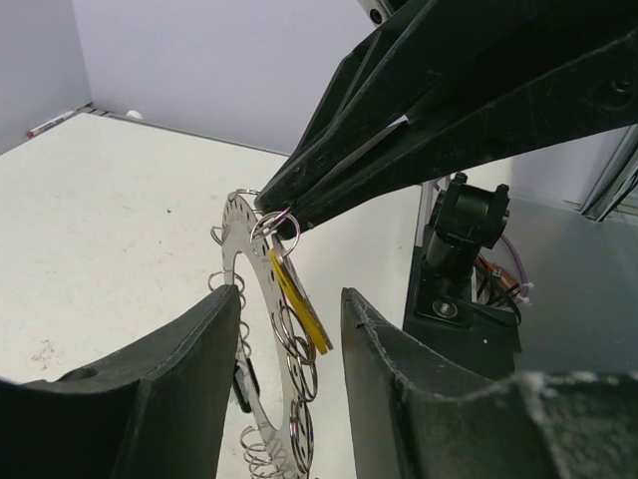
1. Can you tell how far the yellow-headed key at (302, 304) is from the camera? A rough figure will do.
About 15 centimeters.
